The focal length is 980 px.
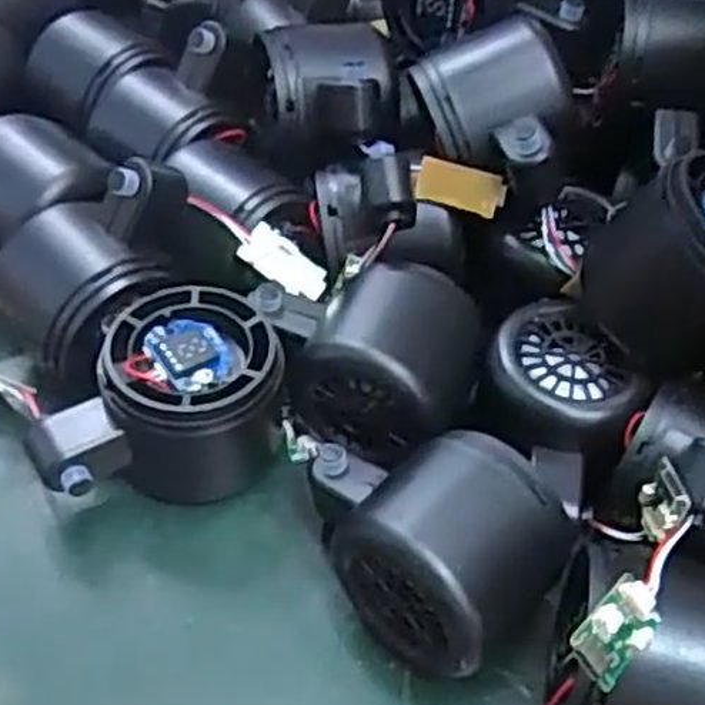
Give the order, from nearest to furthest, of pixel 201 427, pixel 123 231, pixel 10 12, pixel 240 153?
1. pixel 201 427
2. pixel 123 231
3. pixel 240 153
4. pixel 10 12

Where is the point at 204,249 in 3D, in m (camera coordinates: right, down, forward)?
(-0.053, -0.037, 0.352)

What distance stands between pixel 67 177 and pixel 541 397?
19.3 cm

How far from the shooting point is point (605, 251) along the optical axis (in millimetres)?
324

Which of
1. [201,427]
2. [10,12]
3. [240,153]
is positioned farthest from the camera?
[10,12]

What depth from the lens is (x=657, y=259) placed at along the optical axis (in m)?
0.30

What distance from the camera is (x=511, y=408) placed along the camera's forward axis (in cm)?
32.3

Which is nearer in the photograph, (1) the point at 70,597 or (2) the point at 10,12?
(1) the point at 70,597

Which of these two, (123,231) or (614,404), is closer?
(614,404)

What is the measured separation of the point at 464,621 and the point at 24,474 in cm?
16.7

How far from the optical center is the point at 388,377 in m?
0.31

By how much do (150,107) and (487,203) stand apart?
0.15 m

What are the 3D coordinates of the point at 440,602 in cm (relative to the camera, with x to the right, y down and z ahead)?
(2.4, 6.9, 26.8)

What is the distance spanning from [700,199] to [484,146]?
88mm

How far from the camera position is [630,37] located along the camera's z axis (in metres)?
0.36

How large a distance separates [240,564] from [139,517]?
0.131 feet

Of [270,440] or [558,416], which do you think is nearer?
[558,416]

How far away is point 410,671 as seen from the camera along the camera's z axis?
0.30 meters

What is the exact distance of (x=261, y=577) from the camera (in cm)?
32.1

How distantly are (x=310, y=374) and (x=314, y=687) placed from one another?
99 mm

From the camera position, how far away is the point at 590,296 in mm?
332

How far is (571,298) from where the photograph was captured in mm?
340

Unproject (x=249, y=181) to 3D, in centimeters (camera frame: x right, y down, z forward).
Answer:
(-3.9, -6.4, 37.0)
